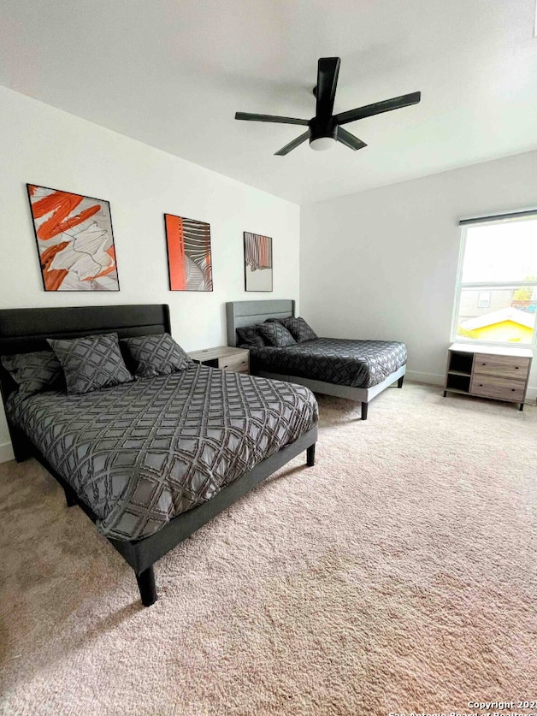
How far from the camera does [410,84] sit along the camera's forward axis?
7.08 feet

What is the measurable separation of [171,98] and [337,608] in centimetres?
338

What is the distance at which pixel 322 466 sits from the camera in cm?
228

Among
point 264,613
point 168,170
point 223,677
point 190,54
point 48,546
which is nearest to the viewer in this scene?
point 223,677

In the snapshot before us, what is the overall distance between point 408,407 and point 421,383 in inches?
42.7

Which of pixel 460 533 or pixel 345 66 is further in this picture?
pixel 345 66

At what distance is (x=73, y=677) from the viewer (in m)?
1.03

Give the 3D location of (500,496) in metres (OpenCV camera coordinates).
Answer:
(1.50, 0.89, 1.90)

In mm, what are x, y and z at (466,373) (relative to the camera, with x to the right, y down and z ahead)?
(2443, 190, 3626)

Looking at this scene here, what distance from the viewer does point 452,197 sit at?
12.4ft

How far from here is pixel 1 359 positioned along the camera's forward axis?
2258 millimetres

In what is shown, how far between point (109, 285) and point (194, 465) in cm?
227

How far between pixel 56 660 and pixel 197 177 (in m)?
4.00

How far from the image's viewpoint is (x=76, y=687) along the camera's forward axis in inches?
39.6

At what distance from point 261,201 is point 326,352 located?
255 cm

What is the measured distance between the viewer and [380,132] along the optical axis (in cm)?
276

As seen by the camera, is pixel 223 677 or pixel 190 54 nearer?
pixel 223 677

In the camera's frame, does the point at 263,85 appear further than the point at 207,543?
Yes

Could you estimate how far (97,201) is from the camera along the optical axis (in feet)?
8.81

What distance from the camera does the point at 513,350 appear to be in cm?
352

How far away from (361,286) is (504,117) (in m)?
2.39

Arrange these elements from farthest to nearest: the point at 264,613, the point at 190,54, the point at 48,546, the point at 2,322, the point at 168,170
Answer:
1. the point at 168,170
2. the point at 2,322
3. the point at 190,54
4. the point at 48,546
5. the point at 264,613

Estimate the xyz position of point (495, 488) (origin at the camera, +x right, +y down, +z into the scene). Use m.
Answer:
(1.53, 0.88, 1.98)
